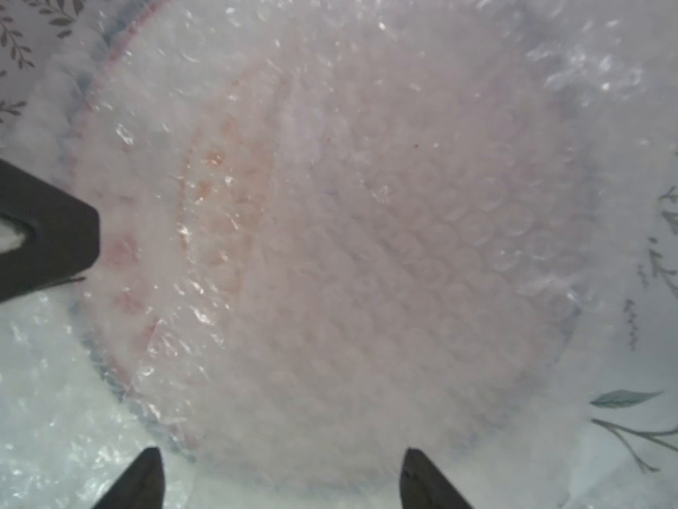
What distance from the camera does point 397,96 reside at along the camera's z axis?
147mm

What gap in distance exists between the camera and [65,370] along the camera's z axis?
12.7 centimetres

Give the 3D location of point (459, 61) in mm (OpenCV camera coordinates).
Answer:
(44, -69, 151)

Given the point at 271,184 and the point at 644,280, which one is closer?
the point at 271,184

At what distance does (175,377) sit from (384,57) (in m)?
0.142

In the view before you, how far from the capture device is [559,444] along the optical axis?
155 mm

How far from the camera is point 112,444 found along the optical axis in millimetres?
130

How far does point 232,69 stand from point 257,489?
154 millimetres

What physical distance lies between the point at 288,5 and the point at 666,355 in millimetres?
192

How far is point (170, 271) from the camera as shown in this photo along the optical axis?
0.134 meters

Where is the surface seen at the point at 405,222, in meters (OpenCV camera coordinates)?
(0.024, -0.011, 0.147)

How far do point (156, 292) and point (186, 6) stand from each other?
10.5cm

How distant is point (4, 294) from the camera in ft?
0.204

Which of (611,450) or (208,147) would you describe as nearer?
(208,147)

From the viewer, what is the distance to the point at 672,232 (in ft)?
0.529

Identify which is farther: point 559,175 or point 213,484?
point 559,175

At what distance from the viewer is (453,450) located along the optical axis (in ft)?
0.488

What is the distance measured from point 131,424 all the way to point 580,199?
0.193 metres

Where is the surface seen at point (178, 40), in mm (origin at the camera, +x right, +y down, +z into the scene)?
(-64, -78, 136)

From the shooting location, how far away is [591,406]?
15.7 centimetres

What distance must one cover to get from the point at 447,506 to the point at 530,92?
14.0 centimetres
